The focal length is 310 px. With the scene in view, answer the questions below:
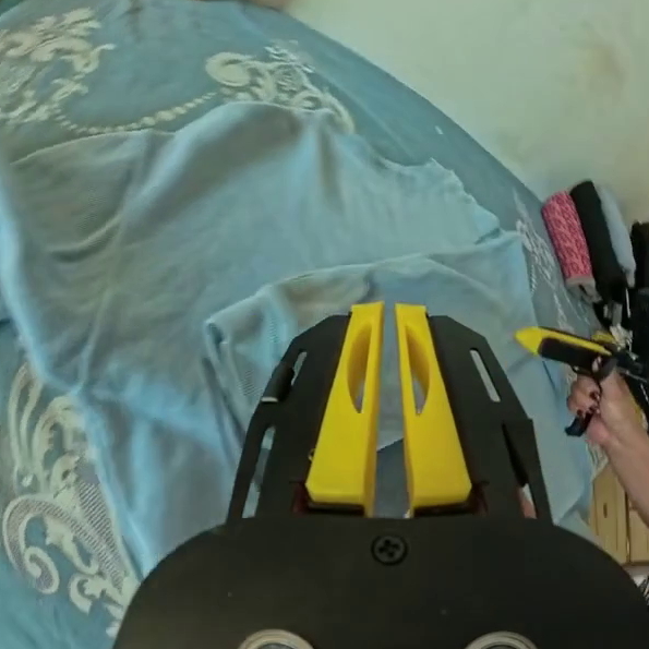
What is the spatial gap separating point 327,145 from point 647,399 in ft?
4.037

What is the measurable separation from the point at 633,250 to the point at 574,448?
1175 millimetres

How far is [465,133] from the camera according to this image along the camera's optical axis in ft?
2.606

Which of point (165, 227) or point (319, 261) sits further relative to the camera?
point (319, 261)

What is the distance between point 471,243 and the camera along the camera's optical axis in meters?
0.535

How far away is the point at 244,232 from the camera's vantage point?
307 mm

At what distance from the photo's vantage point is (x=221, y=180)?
30.8 centimetres

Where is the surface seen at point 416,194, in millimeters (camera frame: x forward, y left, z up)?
(494, -156, 232)

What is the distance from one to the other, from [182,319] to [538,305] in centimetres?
71.8

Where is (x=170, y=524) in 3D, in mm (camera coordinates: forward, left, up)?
(191, 123, -147)

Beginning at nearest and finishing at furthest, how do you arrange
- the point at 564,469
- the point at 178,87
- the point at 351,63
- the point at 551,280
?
the point at 178,87, the point at 564,469, the point at 351,63, the point at 551,280

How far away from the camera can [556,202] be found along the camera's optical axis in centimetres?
92.0

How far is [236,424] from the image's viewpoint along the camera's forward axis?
233mm

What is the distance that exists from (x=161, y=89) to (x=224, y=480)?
1.498 ft

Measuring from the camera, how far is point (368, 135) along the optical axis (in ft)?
1.601

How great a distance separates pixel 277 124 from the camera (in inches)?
14.01

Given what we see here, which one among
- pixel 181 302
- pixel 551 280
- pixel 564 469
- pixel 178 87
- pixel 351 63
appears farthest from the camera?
pixel 551 280

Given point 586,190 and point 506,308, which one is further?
point 586,190

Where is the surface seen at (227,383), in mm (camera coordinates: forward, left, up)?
(241, 79, -47)

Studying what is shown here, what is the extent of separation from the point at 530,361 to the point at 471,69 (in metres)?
0.831

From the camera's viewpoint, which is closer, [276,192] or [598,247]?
[276,192]

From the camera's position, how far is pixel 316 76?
19.00 inches

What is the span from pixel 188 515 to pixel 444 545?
0.227m
